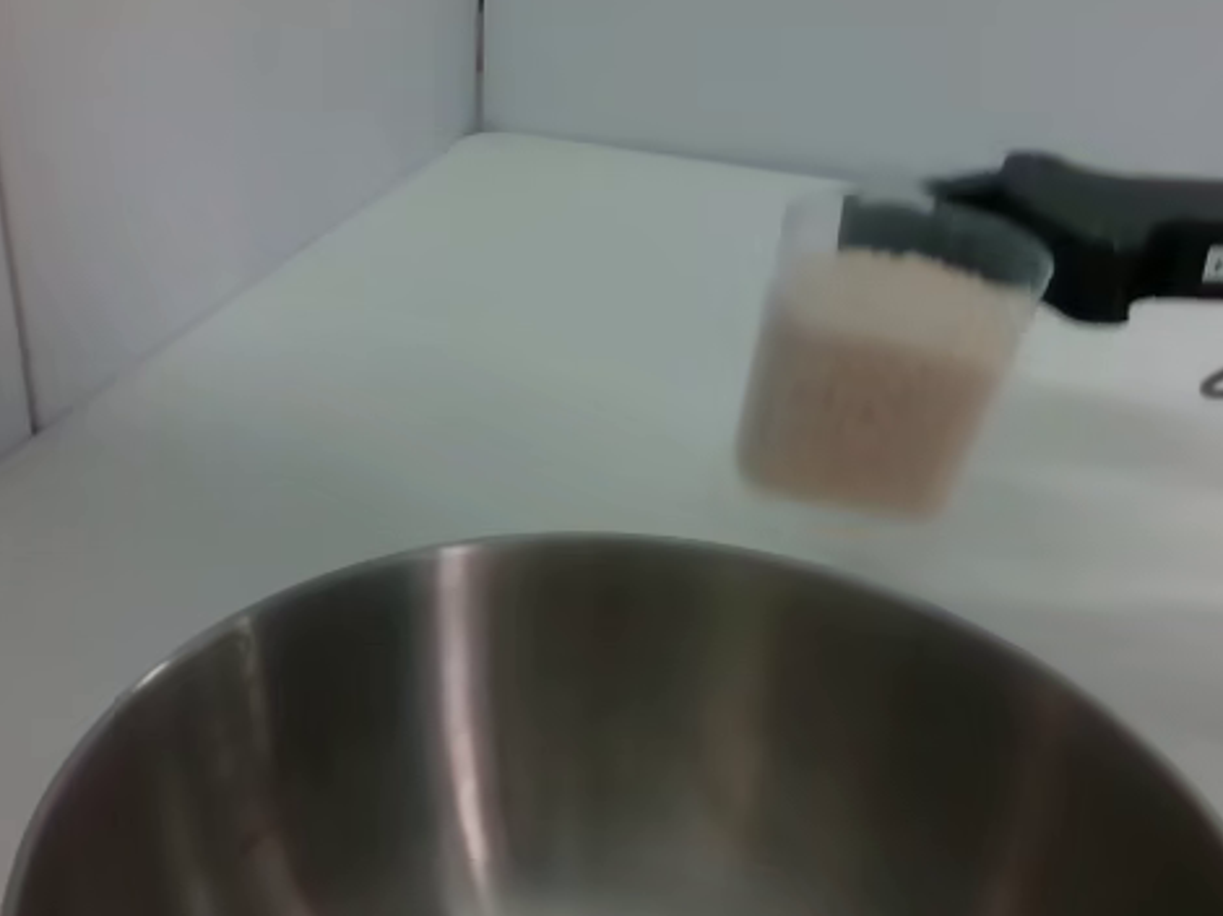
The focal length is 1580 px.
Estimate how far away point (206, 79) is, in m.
0.642
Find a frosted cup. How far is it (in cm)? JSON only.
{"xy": [901, 303], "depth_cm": 44.2}
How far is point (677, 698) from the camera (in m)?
0.380
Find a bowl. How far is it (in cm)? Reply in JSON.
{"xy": [513, 823], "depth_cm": 38.3}
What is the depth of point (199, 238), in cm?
66.8
